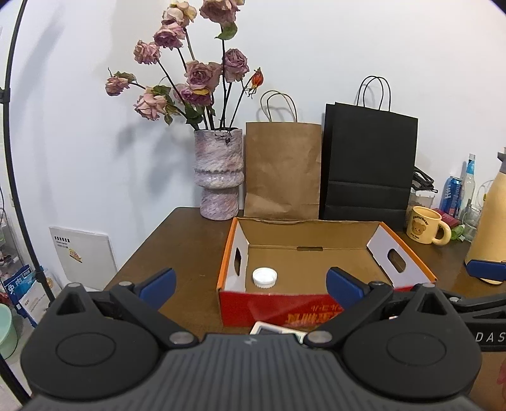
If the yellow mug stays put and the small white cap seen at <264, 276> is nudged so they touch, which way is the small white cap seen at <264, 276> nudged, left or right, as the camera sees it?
Right
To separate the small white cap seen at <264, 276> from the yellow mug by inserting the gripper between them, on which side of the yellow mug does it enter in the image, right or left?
Left
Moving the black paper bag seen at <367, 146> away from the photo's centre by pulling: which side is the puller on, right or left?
Right
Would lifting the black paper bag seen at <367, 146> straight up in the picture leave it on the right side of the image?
Yes
